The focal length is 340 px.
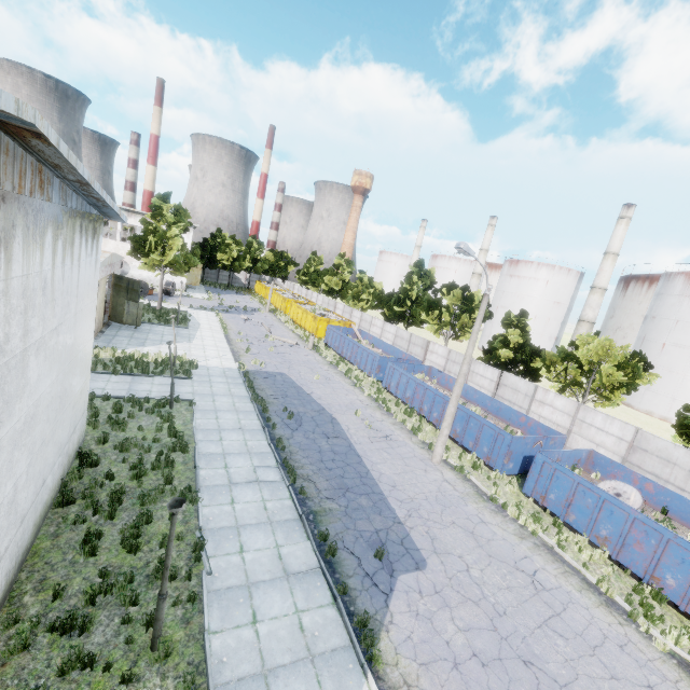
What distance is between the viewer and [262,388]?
2131 centimetres

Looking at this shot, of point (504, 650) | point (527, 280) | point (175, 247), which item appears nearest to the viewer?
point (504, 650)

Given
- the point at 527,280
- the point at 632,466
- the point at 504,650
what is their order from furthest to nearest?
1. the point at 527,280
2. the point at 632,466
3. the point at 504,650

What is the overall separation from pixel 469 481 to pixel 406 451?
10.6 feet

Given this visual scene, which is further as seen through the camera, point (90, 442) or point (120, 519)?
point (90, 442)

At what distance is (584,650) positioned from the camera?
898cm

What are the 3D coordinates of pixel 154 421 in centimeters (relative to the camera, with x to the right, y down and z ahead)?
(-830, 332, 1505)

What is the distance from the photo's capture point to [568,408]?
21.3 metres

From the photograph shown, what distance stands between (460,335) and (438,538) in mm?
29464

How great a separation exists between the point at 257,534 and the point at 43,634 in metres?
4.82

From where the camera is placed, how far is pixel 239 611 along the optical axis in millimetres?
7938

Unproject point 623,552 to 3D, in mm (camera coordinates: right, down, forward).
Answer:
(10009, 7454, 12391)

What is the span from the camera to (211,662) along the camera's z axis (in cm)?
685

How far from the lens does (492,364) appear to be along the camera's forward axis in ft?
101

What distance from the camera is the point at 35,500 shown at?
26.5 feet

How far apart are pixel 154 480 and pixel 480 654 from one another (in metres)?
10.5

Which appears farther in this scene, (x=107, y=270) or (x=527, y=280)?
(x=527, y=280)

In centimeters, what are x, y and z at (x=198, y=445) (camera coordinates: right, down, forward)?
(-589, 406, 1390)

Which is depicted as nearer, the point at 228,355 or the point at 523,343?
the point at 228,355

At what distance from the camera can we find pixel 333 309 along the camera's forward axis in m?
54.2

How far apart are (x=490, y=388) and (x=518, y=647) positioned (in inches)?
770

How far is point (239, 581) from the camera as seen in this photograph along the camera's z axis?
28.4 ft

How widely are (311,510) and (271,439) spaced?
4780 millimetres
